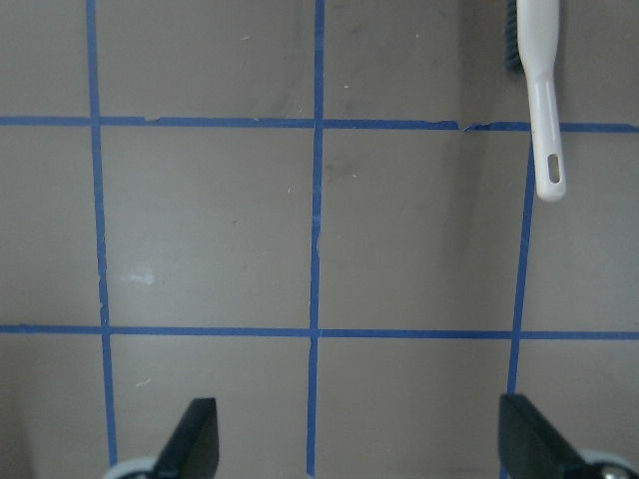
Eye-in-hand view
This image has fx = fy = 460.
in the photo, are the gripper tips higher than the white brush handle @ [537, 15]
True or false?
False.
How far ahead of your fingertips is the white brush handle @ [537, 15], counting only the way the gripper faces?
I'd say 30.7 centimeters.
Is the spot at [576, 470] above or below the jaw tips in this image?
The spot at [576, 470] appears below the jaw tips in the image.
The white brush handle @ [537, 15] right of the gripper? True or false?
true
